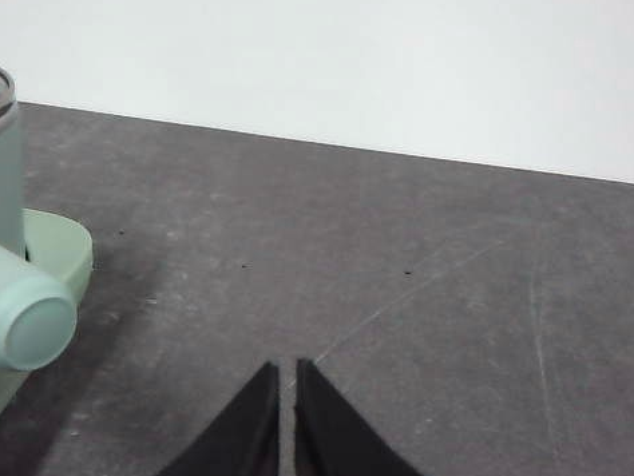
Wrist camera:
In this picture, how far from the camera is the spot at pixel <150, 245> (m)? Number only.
0.451
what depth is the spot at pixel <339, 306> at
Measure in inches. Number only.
16.3
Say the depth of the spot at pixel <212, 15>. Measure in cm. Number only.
66.7
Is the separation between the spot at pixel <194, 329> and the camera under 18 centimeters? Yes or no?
no
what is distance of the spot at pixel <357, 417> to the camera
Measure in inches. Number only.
3.8
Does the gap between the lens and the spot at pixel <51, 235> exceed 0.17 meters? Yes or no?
yes
